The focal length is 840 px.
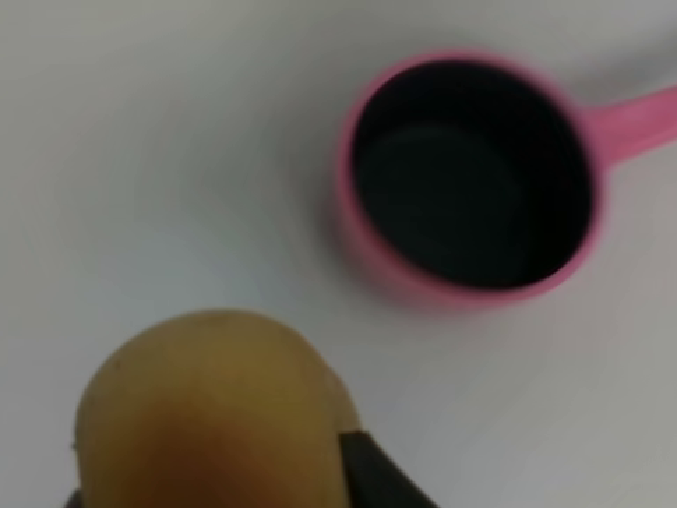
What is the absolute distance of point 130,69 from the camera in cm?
30.9

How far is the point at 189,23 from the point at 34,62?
5.7 cm

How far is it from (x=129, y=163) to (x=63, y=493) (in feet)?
0.367

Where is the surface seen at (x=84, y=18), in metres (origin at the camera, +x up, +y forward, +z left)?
(0.086, 0.314, 0.093)

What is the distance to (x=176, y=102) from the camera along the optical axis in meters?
0.306

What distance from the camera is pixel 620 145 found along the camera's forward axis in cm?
27.7

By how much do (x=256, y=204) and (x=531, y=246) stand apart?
0.097 meters

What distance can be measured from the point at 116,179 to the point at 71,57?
0.050 meters

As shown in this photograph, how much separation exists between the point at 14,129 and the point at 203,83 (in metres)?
0.067

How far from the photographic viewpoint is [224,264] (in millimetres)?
292

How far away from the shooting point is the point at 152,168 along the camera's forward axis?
0.300m

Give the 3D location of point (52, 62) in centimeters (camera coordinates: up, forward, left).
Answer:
(6.9, 30.9, 10.3)

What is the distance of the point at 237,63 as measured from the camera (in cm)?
31.1

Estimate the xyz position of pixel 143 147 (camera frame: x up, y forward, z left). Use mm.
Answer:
(38, 301, 69)

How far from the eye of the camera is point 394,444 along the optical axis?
272 mm

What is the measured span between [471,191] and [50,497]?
17.0 centimetres

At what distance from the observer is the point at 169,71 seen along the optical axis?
1.015ft

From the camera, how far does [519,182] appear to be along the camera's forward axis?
0.291 m
